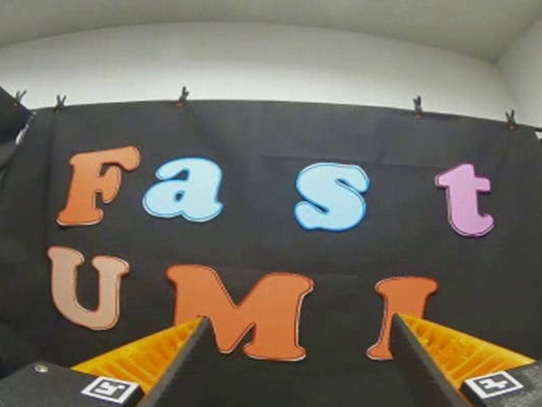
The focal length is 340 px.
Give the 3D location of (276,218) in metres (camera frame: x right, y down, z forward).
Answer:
(0.015, 0.055, 1.040)

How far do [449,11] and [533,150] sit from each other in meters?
1.944

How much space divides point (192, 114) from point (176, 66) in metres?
1.345

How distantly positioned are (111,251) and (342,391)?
2.852 feet

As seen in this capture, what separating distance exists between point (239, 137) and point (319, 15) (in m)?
2.060

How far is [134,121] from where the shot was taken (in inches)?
48.49

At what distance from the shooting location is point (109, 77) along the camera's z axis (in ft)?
7.154

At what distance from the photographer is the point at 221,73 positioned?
2238mm

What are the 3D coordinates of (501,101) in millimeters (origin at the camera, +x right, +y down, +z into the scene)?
(2046, -1066, 2384)

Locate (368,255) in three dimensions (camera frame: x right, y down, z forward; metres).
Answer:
(0.294, 0.180, 0.981)

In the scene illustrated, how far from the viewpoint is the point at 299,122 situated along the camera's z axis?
1.191 meters

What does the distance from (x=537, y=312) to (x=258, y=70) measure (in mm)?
2341

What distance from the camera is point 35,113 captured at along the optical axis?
1248 mm

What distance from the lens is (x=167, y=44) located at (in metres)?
2.346

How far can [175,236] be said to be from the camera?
1031 mm

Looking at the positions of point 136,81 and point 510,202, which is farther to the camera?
point 136,81

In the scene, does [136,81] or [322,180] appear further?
[136,81]

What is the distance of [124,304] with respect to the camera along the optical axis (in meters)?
0.947

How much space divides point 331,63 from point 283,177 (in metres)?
1.746

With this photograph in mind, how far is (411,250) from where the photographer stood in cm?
98.0
